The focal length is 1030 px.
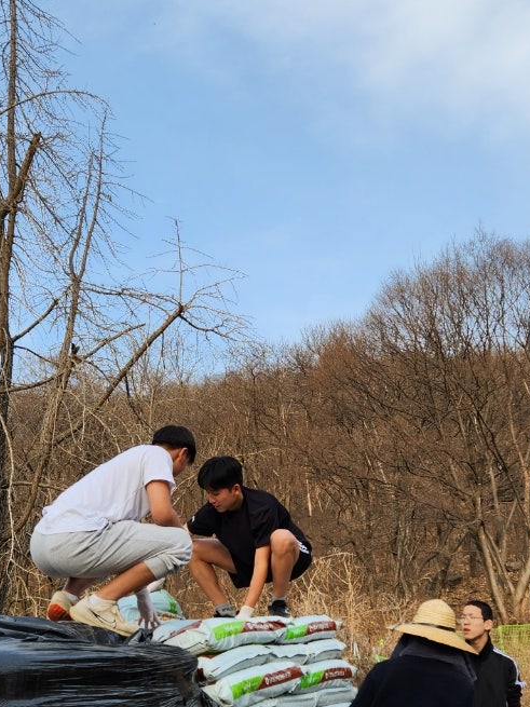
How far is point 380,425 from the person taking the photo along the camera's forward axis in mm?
22632

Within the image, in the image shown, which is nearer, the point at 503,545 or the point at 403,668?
the point at 403,668

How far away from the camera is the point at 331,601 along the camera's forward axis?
1007 cm

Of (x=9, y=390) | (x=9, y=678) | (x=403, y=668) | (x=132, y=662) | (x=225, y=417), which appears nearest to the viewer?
(x=9, y=678)

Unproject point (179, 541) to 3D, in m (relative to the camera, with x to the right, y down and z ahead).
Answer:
(-0.37, 0.81, 4.39)

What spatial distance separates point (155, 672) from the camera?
127 inches

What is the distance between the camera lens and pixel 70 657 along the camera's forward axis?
2.84 meters

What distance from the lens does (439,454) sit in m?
22.2

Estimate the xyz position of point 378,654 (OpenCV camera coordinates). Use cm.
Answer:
(104, 276, 921)

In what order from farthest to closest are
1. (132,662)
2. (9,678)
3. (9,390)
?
(9,390), (132,662), (9,678)

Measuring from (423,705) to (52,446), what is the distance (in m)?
3.87

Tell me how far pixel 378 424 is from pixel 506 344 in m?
3.40

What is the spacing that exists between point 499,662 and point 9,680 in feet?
14.0

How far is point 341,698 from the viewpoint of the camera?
4797mm

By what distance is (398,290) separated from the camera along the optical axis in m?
23.6

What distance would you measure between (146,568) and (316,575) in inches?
253

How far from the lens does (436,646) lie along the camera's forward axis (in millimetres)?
3992

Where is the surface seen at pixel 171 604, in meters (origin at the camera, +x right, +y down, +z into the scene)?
(-0.50, 1.35, 5.45)

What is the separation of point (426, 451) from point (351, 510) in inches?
81.9

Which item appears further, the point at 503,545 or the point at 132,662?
the point at 503,545

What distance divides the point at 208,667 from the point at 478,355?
1957 cm

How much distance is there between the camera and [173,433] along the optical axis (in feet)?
15.4

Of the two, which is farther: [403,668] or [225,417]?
[225,417]
